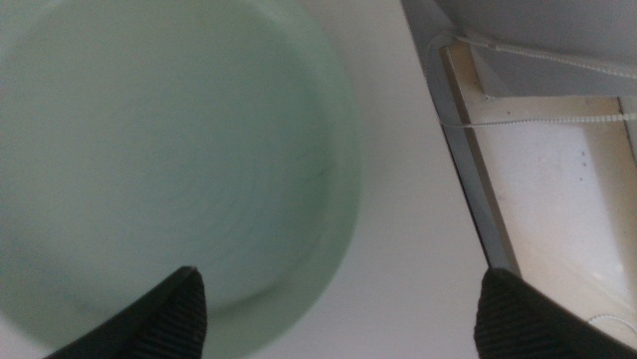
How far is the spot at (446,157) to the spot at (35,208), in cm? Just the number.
19.3

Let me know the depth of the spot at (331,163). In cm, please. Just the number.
20.4

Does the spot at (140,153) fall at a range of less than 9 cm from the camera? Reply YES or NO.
NO

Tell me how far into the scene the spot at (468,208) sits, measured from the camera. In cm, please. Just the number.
21.7

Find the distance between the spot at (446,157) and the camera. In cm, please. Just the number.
21.1

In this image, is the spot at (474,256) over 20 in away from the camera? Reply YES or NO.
NO

